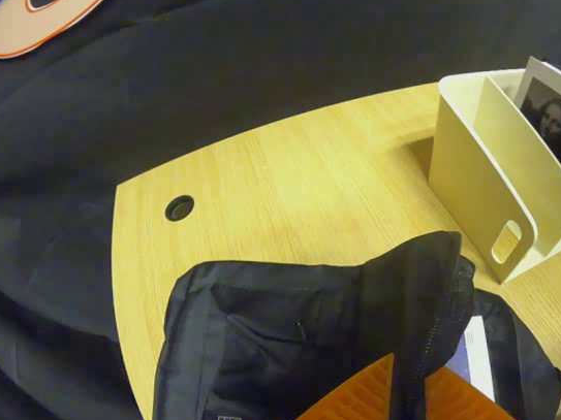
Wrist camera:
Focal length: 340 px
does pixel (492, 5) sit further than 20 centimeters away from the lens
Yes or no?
yes
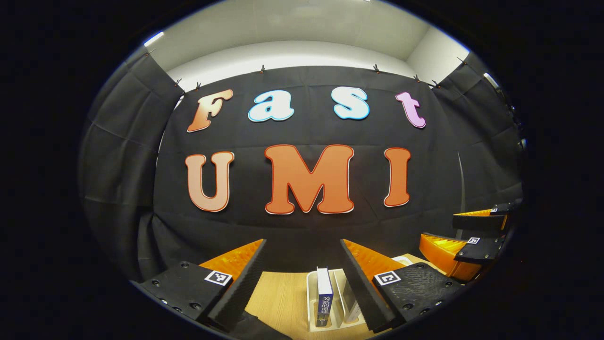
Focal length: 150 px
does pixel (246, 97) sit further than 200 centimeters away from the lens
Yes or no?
no
